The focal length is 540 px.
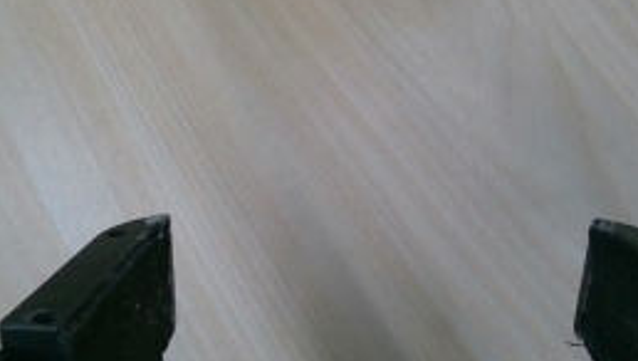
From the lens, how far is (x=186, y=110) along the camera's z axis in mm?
165

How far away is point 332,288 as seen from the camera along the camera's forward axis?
150 millimetres

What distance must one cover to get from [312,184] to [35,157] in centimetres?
8.5

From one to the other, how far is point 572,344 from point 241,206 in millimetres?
100

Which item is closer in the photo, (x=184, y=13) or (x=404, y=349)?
(x=404, y=349)

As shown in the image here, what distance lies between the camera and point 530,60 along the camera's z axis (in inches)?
6.42

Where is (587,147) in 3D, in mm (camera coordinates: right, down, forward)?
(78, -10, 156)

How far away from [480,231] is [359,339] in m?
0.046

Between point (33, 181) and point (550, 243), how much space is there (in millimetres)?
152

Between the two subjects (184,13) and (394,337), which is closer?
(394,337)

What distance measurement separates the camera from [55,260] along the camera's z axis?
0.512 ft

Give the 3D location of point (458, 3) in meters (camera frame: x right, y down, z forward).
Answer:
(0.043, -0.055, 0.169)

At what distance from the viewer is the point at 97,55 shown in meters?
0.171

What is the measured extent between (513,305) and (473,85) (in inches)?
2.57

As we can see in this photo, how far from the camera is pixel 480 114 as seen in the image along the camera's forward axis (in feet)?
0.524

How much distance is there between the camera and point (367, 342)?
146 mm

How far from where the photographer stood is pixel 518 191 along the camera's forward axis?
0.504 feet

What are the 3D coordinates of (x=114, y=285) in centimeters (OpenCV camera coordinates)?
(-2.8, 1.4, 7.3)

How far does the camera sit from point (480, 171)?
156 mm

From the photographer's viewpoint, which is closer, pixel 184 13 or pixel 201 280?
pixel 201 280

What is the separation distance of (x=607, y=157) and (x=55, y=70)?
0.169 metres
